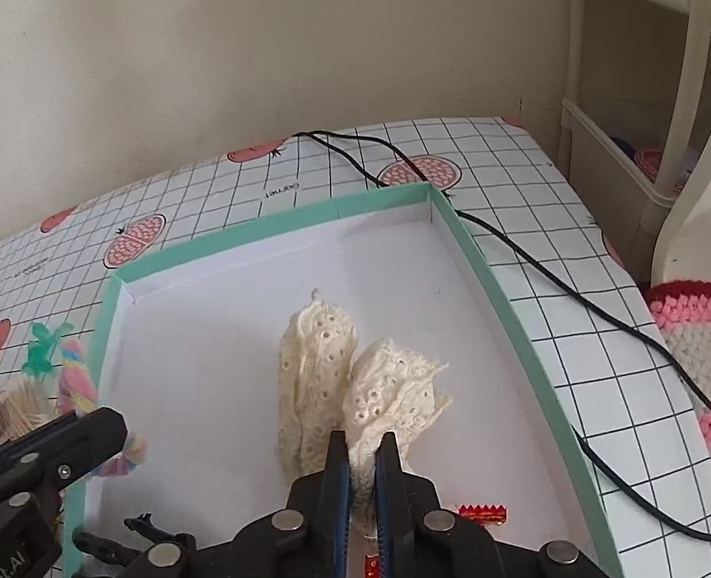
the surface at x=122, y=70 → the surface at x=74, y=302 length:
28.9 centimeters
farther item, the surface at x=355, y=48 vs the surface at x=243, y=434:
the surface at x=355, y=48
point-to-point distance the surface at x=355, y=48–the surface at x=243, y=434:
39.7 centimeters
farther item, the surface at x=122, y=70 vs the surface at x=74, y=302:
the surface at x=122, y=70
